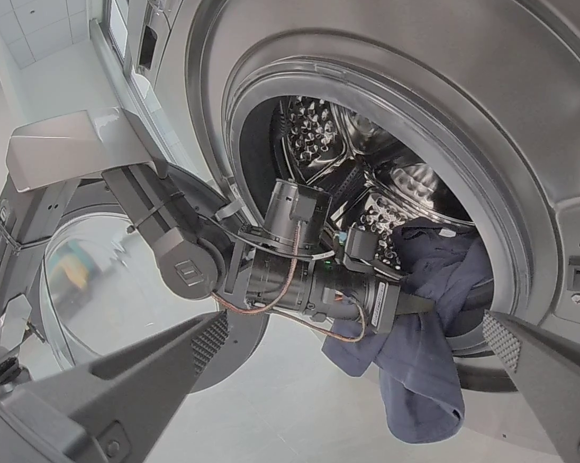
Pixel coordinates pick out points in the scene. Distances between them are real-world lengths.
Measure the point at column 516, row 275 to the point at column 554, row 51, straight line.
~0.122 meters.

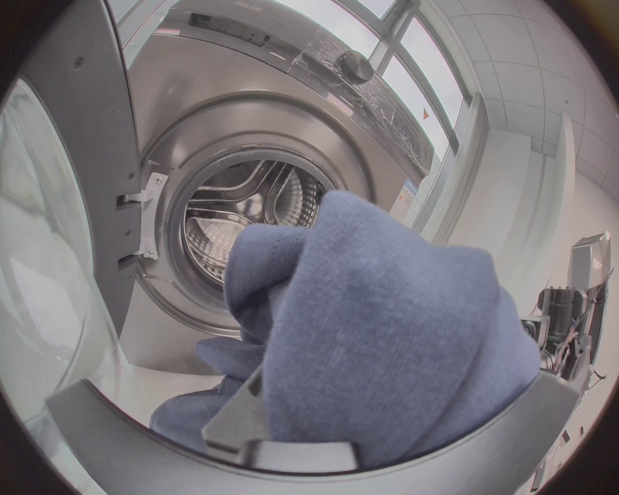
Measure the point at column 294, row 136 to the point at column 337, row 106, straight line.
~0.081 meters.

